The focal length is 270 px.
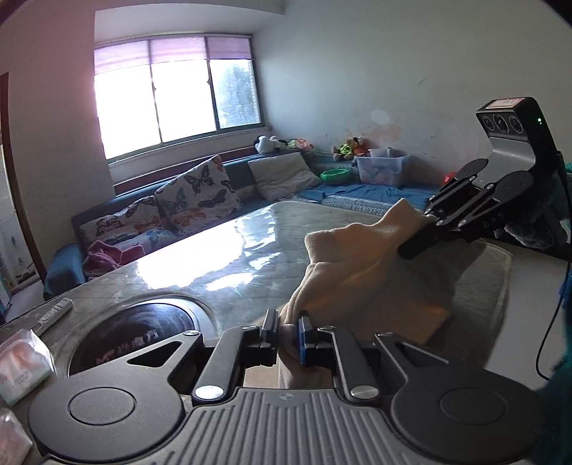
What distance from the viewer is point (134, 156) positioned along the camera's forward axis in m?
2.137

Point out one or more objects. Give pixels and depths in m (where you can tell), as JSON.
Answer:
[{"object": "desk", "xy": [222, 258], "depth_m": 0.538}, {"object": "storage bin", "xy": [383, 166], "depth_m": 1.937}, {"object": "cream garment", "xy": [361, 272]}]

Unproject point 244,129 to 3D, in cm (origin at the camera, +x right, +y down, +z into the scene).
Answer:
(-50.6, -147.6, 292.5)

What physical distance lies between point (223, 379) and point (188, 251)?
0.575m

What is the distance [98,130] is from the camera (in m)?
1.434

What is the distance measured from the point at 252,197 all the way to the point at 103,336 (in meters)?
2.013

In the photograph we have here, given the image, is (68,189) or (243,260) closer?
(243,260)

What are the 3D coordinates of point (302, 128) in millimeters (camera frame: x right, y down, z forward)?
(176, -1370, 2711)

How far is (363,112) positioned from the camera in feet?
6.863

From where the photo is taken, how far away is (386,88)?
180.7cm

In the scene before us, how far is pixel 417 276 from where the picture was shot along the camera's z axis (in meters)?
0.220

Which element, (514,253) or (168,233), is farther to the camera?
(168,233)

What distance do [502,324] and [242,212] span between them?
186.6cm

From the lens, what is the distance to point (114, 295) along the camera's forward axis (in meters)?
0.449

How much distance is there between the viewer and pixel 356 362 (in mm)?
77

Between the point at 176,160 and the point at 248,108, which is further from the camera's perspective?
the point at 248,108

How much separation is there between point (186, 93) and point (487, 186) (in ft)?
10.053

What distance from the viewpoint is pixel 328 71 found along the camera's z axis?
211.6cm
